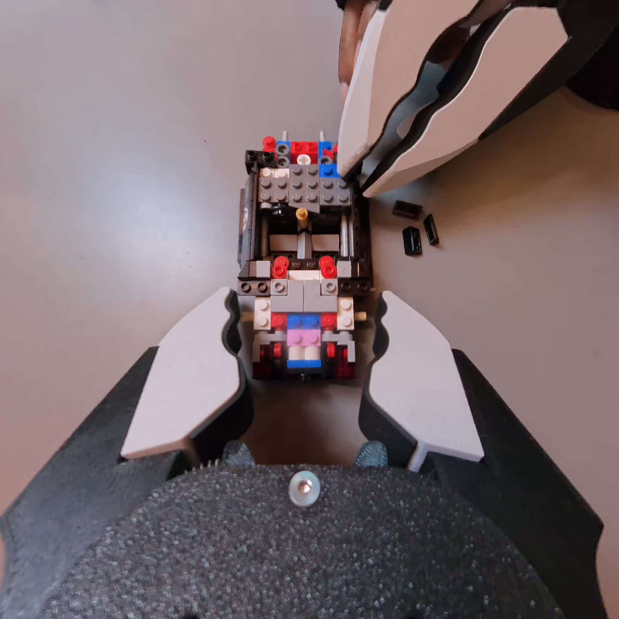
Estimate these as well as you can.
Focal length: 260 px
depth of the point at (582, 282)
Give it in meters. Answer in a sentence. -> The estimated depth of the point at (582, 282) from the camera is 0.152 meters.
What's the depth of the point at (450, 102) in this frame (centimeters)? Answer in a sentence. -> The range from the camera to the point at (450, 102) is 11.1 centimeters.
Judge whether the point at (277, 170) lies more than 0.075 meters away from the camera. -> Yep.
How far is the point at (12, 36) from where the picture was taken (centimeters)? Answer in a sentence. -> Relative to the camera, the point at (12, 36) sits at a depth of 18.4 centimeters.
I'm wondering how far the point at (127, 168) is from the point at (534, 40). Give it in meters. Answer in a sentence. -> Going straight from the point at (534, 40) to the point at (127, 168) covers 0.213 meters.
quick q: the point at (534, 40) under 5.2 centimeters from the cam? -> Nope.
